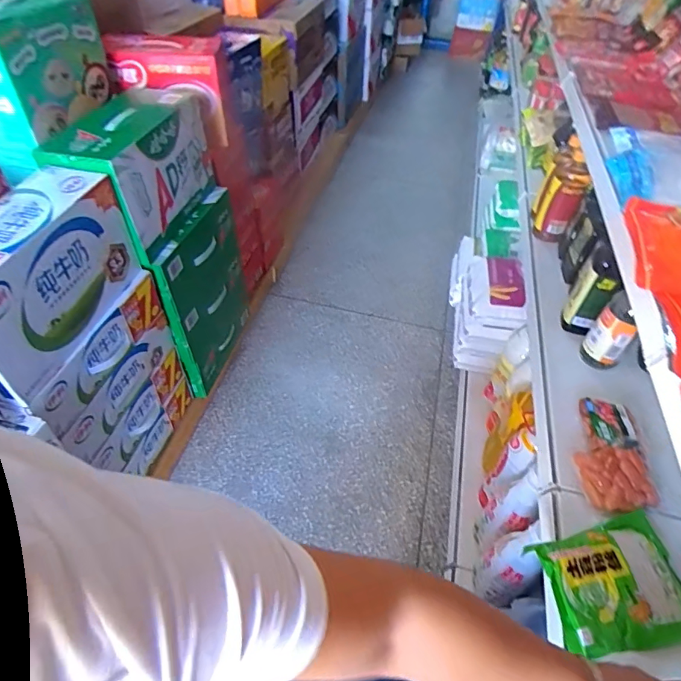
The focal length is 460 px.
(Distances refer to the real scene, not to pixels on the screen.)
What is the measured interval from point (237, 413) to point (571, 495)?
0.944 metres

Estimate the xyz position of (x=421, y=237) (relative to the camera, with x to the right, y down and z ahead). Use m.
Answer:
(0.374, -0.474, 2.134)

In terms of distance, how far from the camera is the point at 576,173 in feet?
3.346

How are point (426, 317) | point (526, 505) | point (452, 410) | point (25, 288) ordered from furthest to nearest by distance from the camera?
1. point (426, 317)
2. point (452, 410)
3. point (526, 505)
4. point (25, 288)

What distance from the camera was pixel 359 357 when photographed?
4.976 ft

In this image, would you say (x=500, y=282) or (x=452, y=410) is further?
(x=452, y=410)

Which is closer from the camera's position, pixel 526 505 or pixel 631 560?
pixel 631 560

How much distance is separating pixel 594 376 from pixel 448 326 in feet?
2.506

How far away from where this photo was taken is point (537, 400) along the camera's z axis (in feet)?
2.852

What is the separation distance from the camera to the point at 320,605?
272 mm

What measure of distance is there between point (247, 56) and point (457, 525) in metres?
1.434

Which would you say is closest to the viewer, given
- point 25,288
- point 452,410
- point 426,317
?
point 25,288

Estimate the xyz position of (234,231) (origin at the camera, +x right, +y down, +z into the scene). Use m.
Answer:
(-0.296, -0.304, 1.294)

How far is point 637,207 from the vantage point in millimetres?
604

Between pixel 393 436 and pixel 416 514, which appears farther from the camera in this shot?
pixel 393 436

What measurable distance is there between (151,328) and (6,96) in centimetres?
48.2

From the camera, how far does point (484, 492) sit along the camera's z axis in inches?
39.97

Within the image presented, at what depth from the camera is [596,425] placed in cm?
71.2

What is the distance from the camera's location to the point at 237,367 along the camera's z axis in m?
1.502

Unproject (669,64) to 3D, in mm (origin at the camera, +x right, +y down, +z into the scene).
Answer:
(796, -666, 1119)

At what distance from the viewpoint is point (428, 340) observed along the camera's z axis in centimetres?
157.0

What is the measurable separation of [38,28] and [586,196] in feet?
3.674

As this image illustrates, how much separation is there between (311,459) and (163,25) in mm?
1536
